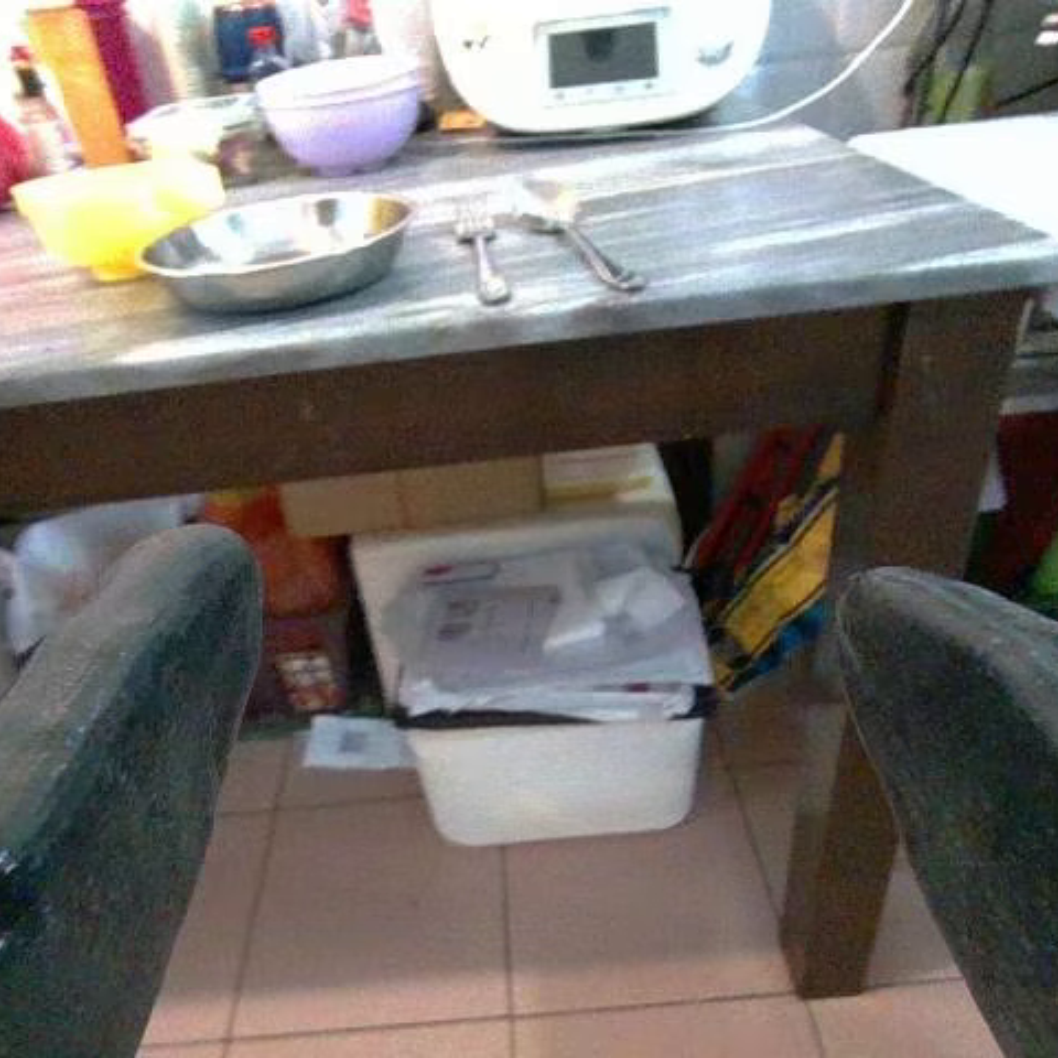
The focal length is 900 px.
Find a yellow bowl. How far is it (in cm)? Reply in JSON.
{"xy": [98, 219], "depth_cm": 52.5}
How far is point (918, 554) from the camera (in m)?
0.548
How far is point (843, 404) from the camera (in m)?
0.496
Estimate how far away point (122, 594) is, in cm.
8.0
